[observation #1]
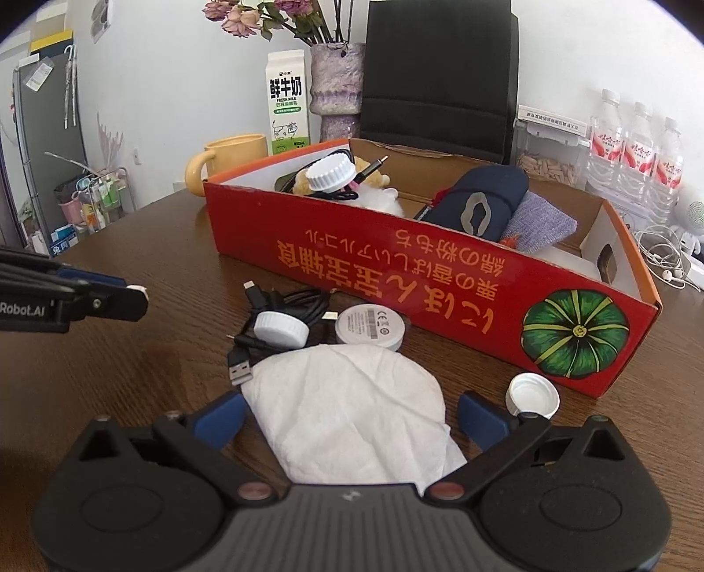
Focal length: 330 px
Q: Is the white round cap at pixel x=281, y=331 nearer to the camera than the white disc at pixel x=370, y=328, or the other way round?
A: The white round cap, it seems.
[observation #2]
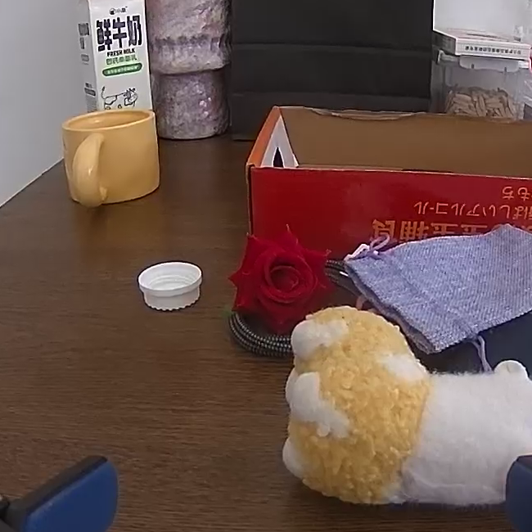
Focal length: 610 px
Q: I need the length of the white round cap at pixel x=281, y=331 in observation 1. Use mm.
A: 29 millimetres.
